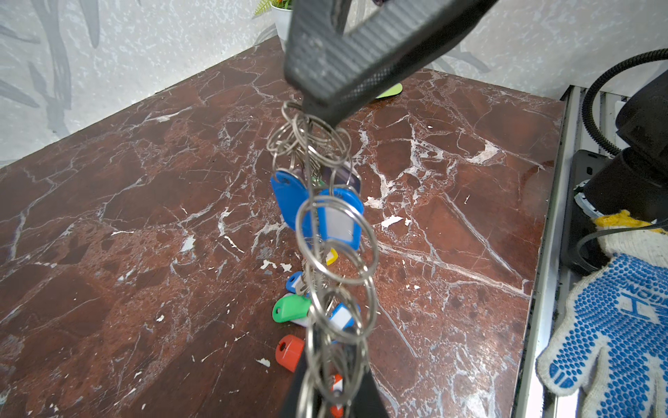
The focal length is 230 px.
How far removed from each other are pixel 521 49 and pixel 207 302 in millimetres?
674

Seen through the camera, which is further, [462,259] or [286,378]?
[462,259]

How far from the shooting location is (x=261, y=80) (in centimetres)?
51.8

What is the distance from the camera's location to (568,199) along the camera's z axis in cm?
28.8

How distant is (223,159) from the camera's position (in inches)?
14.42

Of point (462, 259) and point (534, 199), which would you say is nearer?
point (462, 259)

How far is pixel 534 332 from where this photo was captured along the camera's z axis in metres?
0.211

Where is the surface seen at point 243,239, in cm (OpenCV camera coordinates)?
(-10.6, 3.4, 27.9)

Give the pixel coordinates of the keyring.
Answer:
[315,286]

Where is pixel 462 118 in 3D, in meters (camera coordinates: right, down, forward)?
(0.225, -0.145, 0.407)

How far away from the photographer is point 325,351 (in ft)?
0.252

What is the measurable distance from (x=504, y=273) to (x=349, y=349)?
0.239 m

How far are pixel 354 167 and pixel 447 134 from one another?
0.169m

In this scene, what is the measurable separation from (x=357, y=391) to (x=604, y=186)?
347mm

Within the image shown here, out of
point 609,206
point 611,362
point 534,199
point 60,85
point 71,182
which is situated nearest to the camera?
point 611,362

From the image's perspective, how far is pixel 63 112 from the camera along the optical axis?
1.412 feet

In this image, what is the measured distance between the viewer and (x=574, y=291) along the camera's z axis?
0.221 m

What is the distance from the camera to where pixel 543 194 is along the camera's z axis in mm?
303
